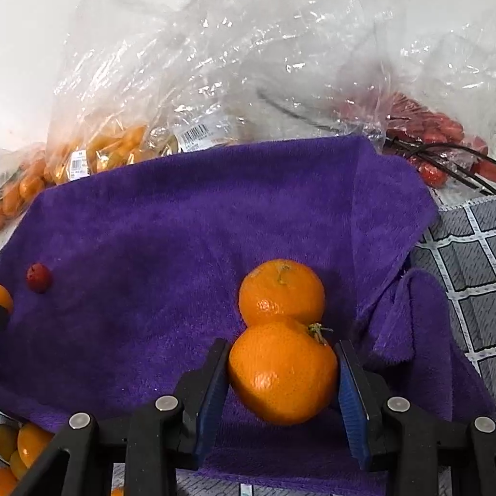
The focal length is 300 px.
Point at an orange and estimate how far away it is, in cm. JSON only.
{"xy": [280, 289], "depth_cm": 13.3}
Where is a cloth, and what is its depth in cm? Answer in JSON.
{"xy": [157, 243], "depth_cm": 20.2}
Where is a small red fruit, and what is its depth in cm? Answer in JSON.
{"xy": [39, 276], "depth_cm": 18.2}
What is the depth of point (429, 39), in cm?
22.6
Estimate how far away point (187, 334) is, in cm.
15.7
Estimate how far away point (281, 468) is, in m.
0.09
